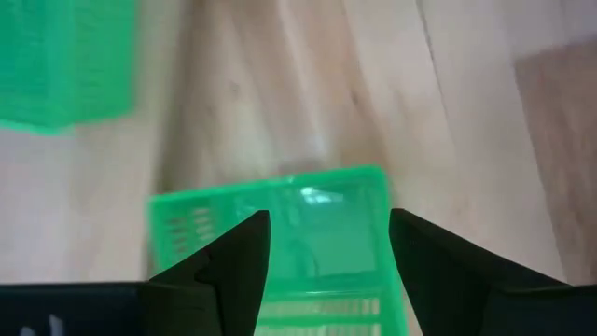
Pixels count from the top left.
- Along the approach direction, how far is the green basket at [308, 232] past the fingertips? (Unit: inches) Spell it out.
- three inches
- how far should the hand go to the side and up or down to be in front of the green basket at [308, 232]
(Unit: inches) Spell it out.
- left: zero inches, down: two inches
